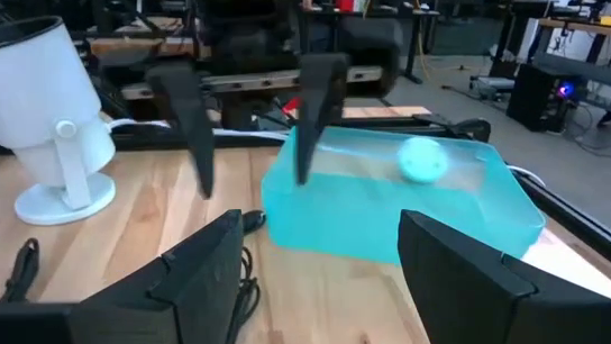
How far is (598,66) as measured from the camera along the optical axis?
278.0 cm

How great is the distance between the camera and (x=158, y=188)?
0.451 m

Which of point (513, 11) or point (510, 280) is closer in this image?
point (510, 280)

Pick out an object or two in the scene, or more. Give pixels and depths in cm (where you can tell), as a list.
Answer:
- bin [410,204]
- pale ball [425,161]: 48.7 cm

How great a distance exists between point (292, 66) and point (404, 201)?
0.276 meters

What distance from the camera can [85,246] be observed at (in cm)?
34.8

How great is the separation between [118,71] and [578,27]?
353.7cm

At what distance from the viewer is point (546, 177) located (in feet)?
7.489

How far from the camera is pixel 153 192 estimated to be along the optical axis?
0.439 metres

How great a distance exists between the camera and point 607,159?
256.7 cm

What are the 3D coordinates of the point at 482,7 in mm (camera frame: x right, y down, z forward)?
(1998, -1861, 4176)

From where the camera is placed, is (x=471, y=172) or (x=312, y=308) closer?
(x=312, y=308)

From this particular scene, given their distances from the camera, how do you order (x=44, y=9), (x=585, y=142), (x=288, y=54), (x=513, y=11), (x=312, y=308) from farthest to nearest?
(x=513, y=11) → (x=585, y=142) → (x=44, y=9) → (x=312, y=308) → (x=288, y=54)

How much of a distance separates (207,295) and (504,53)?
440.9 centimetres

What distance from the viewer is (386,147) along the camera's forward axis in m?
0.510

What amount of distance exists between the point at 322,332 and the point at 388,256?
10.1 cm

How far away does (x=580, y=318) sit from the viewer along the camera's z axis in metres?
0.049

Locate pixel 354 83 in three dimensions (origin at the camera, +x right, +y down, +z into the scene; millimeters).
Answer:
(30, -55, 231)
